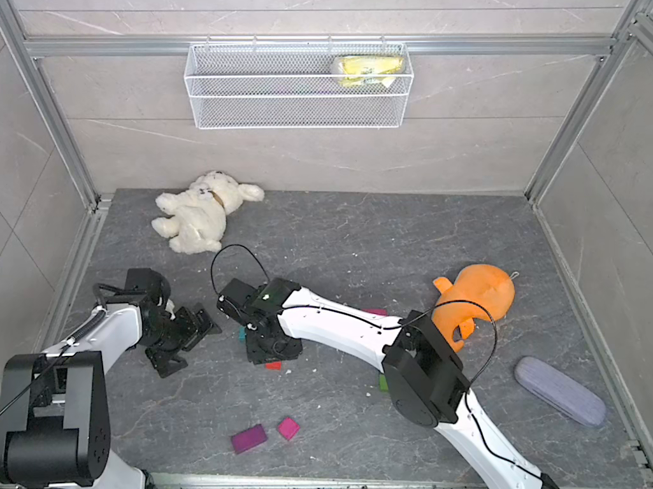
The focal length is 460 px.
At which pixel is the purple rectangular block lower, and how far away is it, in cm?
(243, 440), 83.7 cm
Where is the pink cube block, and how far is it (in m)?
(288, 428), 0.846 m
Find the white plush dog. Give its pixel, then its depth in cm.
(193, 222), 104.3 cm
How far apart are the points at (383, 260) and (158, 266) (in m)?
0.531
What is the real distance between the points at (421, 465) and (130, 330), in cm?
55.4
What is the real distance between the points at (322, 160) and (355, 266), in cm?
28.7
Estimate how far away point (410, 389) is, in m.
0.557
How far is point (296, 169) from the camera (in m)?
1.204
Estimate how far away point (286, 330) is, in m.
0.682
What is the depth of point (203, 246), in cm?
106.6
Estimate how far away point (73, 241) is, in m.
1.204
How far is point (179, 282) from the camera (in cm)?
106.4
